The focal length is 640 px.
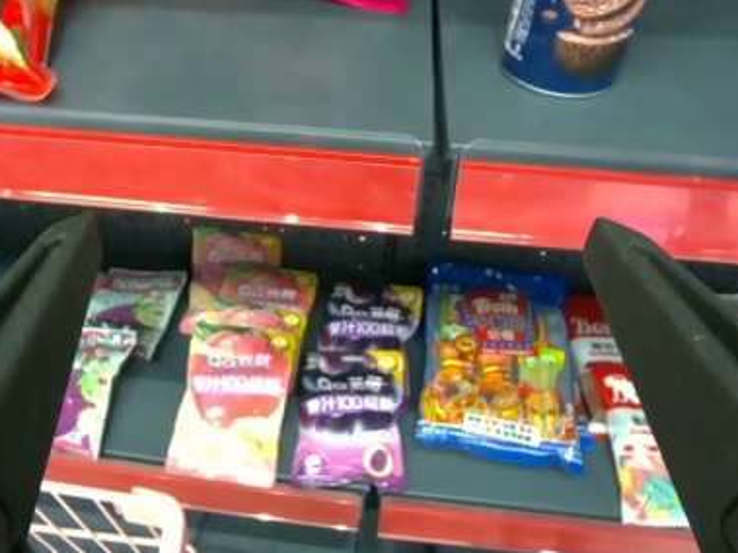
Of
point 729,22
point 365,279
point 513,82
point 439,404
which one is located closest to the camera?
point 513,82

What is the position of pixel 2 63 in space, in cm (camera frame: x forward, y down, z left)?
(33.6, -11.9, 20.5)

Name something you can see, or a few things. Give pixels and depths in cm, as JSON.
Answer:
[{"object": "red shelf lip", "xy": [670, 215], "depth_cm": 34.0}]

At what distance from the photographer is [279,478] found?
2.082 ft

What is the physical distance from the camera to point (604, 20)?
0.347 metres

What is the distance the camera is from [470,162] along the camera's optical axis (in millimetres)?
331

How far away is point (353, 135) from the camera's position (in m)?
0.333

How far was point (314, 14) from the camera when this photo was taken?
17.20 inches

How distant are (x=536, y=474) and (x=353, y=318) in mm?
247

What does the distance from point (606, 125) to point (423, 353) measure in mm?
410

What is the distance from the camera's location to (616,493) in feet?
2.180

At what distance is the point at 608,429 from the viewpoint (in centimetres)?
69.1

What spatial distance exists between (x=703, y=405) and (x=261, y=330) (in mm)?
620

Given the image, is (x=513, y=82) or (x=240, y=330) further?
(x=240, y=330)

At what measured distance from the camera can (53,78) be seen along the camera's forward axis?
13.34 inches

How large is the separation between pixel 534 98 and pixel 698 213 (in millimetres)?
105

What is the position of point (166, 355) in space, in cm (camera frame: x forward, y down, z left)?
(70.9, 9.0, 23.0)

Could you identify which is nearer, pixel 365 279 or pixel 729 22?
pixel 729 22
